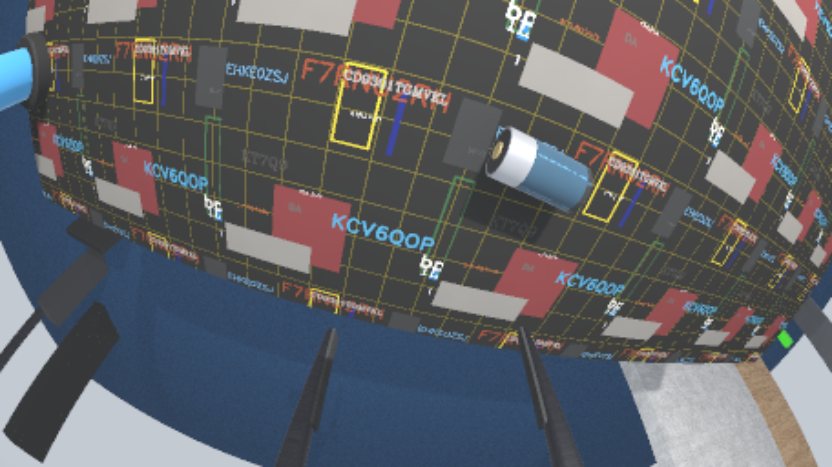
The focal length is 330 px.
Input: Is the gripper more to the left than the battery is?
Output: yes
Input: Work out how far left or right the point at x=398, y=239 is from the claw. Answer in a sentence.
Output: Laterally, the point at x=398, y=239 lies away from the gripper tips by 2.0 centimetres to the left.
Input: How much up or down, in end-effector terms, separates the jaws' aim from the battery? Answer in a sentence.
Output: Relative to where the jaws point in the wrist view, the battery is 3.7 centimetres up.
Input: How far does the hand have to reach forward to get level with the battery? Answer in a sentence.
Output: The battery lies ahead of the gripper tips, along the gripper axis, by 8.3 centimetres.
